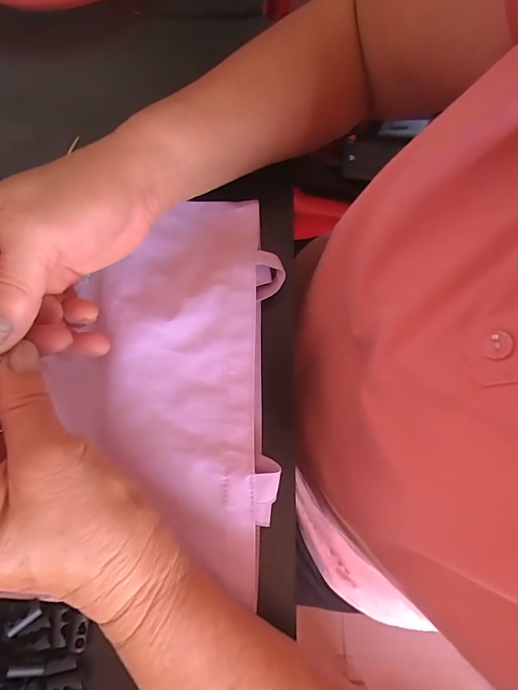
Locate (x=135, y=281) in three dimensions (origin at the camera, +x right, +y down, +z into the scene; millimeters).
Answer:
(-85, -44, 276)

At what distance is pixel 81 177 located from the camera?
0.633 feet

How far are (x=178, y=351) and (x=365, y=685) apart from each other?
944 mm

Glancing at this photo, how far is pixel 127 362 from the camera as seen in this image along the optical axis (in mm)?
257

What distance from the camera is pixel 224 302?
0.877 ft

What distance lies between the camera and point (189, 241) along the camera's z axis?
0.954ft

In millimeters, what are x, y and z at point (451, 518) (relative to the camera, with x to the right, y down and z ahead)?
(80, 72, 194)

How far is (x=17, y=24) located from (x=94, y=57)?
69mm

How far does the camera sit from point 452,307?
21.0 cm

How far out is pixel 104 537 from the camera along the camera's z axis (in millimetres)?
171

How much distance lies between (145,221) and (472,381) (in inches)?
7.32

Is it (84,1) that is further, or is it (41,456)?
(84,1)

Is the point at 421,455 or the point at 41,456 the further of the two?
the point at 421,455

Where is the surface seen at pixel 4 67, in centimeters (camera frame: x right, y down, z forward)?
(-25.0, -27.2, 36.4)

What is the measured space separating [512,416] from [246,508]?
0.460ft

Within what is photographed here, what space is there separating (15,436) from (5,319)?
0.06 m

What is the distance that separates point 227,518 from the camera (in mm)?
244

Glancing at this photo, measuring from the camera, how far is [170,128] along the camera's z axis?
0.715ft

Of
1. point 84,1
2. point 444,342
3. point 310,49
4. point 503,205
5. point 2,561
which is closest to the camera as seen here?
point 2,561

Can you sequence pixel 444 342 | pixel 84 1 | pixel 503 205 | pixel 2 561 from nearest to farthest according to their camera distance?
pixel 2 561 < pixel 503 205 < pixel 444 342 < pixel 84 1

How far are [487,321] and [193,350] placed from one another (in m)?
0.16

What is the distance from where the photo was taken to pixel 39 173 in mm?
185
